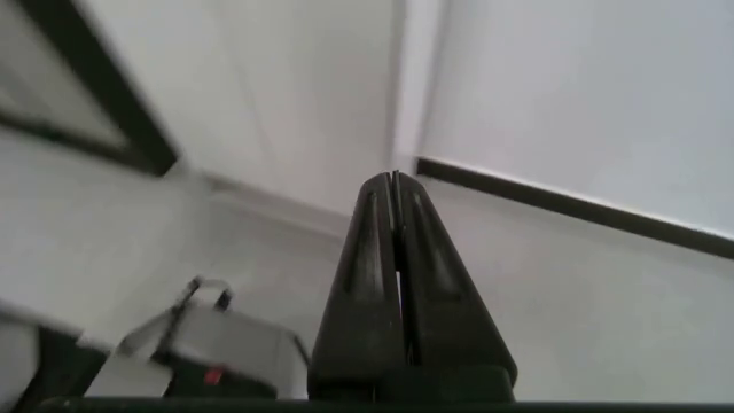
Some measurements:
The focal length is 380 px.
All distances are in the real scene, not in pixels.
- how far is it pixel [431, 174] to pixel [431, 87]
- 30.2 cm.
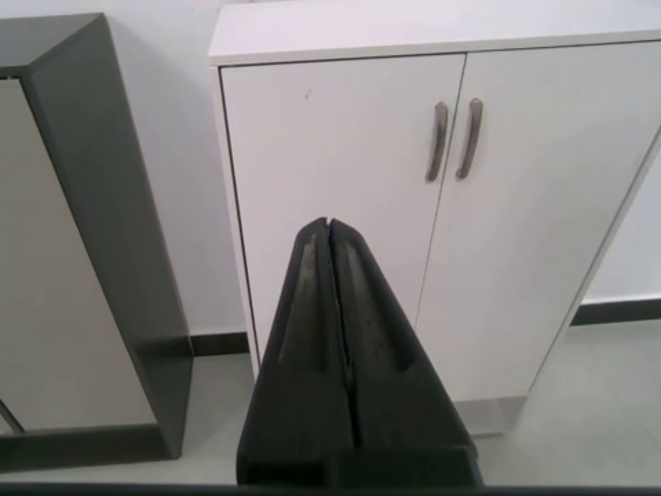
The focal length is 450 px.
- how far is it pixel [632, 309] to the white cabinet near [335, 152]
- 117.5 cm.
